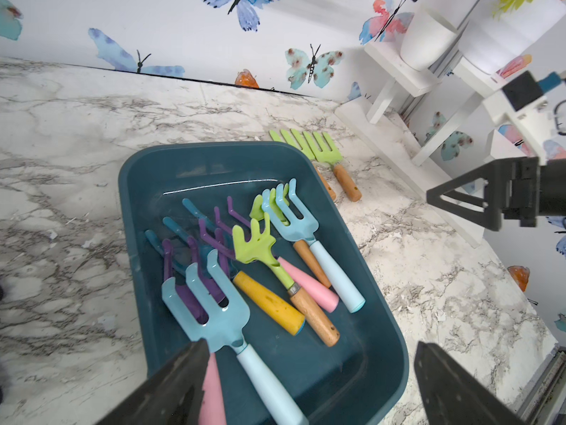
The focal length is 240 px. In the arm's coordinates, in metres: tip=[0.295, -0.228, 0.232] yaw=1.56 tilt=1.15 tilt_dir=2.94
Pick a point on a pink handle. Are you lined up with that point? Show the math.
Pink handle: pixel (327, 298)
Going straight down, the gripper lands at: (232, 385)
Gap right in the picture ≈ 0.106 m
Gap up in the picture ≈ 0.094 m
Picture right, in the arm's axes = (cos(yaw), sin(yaw)) = (cos(1.56), sin(1.56)) = (0.011, 1.000)
Picture up, in the arm's axes = (-sin(yaw), cos(yaw)) = (-1.000, 0.011)
Move = gap right × picture right + gap up × picture up = 0.106 × (0.011, 1.000) + 0.094 × (-1.000, 0.011) = (-0.093, 0.107) m
New position = tip + move = (0.295, -0.228) + (-0.093, 0.107) = (0.202, -0.121) m
Distance to move = √((-0.093)² + 0.107²) = 0.142 m
Lined up (within 0.02 m)? 0.142 ≥ 0.02, so no
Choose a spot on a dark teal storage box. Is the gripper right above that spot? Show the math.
Dark teal storage box: pixel (346, 381)
Going straight down, the gripper lands at: (232, 385)
Gap right in the picture ≈ 0.138 m
Gap up in the picture ≈ 0.006 m
Picture right, in the arm's axes = (cos(yaw), sin(yaw)) = (cos(1.56), sin(1.56)) = (0.011, 1.000)
Picture up, in the arm's axes = (-sin(yaw), cos(yaw)) = (-1.000, 0.011)
Move = gap right × picture right + gap up × picture up = 0.138 × (0.011, 1.000) + 0.006 × (-1.000, 0.011) = (-0.004, 0.138) m
New position = tip + move = (0.295, -0.228) + (-0.004, 0.138) = (0.291, -0.090) m
Distance to move = √((-0.004)² + 0.138²) = 0.138 m
Lined up (within 0.02 m)? 0.138 ≥ 0.02, so no
